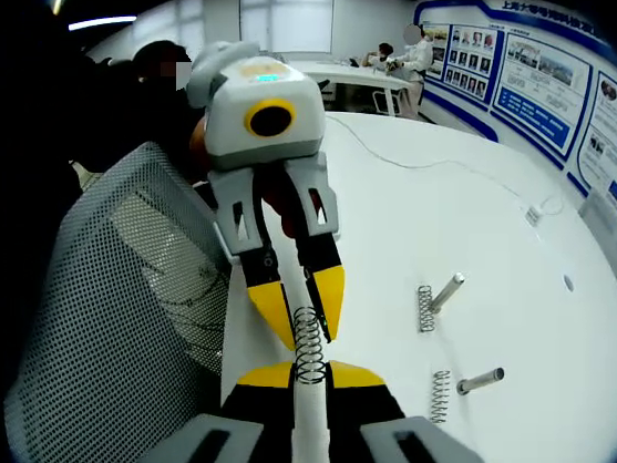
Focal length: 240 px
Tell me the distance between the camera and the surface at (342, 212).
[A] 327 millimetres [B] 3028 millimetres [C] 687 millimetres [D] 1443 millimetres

A

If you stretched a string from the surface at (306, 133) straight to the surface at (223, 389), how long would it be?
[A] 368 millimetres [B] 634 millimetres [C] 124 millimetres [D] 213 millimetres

D

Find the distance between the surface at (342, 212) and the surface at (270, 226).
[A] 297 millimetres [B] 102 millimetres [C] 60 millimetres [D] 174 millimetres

B

